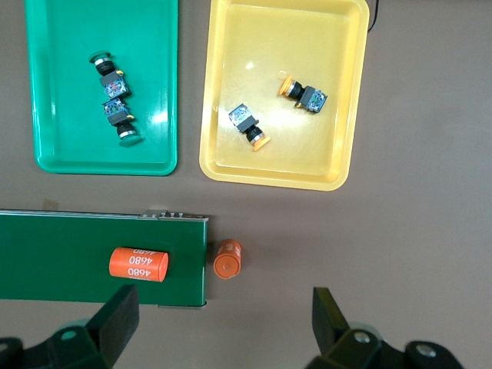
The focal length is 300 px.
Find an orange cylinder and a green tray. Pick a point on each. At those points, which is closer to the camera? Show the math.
Orange cylinder: at (128, 263), depth ≈ 47.6 cm
Green tray: at (75, 140), depth ≈ 54.3 cm
Compare the depths: 47.6 < 54.3
Closer: orange cylinder
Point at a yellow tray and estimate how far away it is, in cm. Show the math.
Pixel: (262, 40)
Opposite edges: (205, 84), (357, 96)
Size in pixels = √((357 − 205)² + (96 − 84)²) = 152 px
Physical size ≈ 26.2 cm
Depth = focal length × physical size ÷ size in pixels = 300 × 26.2 ÷ 152 = 51.7 cm
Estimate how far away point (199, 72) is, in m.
0.529
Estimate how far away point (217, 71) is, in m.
0.518
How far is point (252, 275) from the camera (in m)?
0.578
